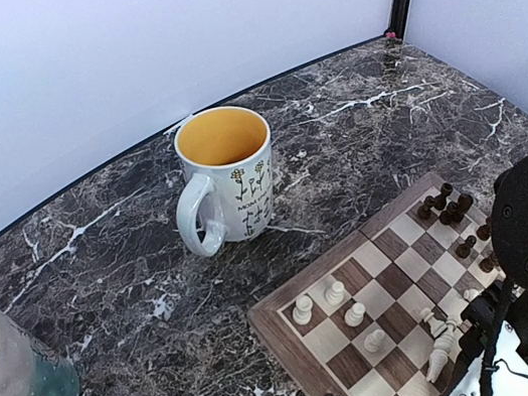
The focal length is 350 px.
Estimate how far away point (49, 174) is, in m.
0.445
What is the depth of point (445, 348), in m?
0.249
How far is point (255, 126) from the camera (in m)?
0.320
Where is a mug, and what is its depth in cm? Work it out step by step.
Location: (222, 145)
Edge pixels: (221, 107), (225, 241)
Span in pixels = √((225 - 221)² + (241 - 107)²) = 134 px
Actual span ≈ 13.8 cm
Distance = focal length · actual span / span in pixels = 350 · 13.8 / 134 = 36.0 cm
